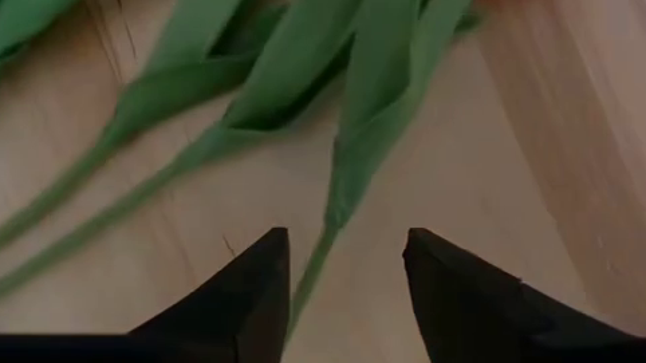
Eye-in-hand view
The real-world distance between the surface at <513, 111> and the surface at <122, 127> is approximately 11.9 cm.
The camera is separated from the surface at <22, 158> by 13.6 cm.
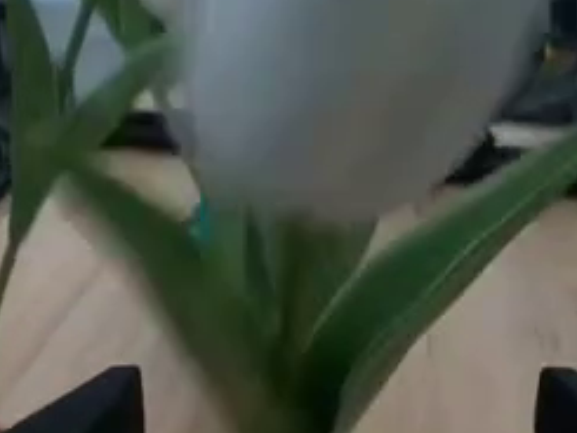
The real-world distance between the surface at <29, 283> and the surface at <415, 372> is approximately 30.1 cm.
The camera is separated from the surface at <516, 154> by 79.3 cm.
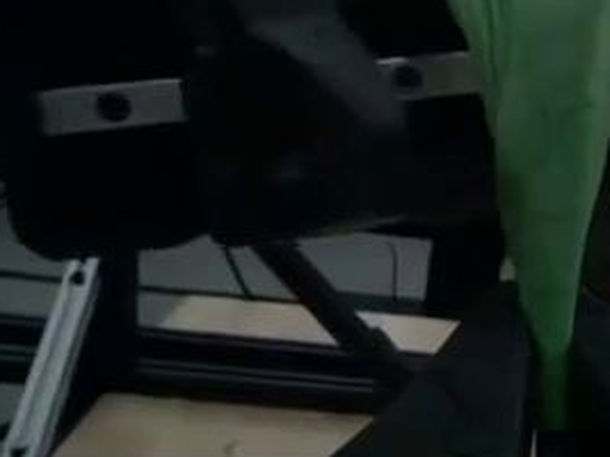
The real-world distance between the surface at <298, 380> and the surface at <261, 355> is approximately 4.8 cm.
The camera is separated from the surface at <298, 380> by 58.2 cm.
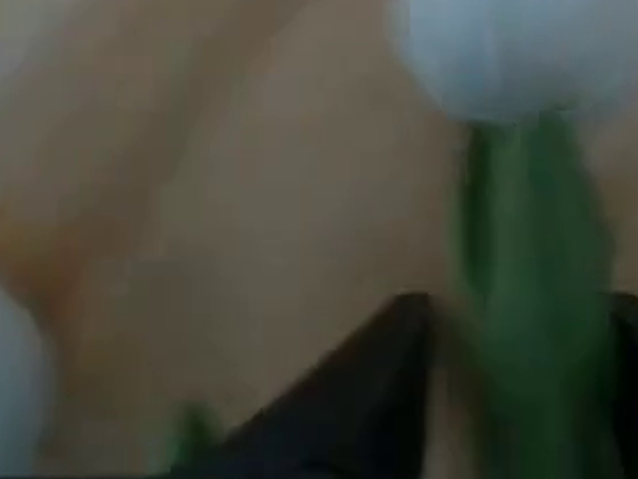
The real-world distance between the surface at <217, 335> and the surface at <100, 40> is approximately 4.7 cm.
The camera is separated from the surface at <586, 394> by 9.7 cm.
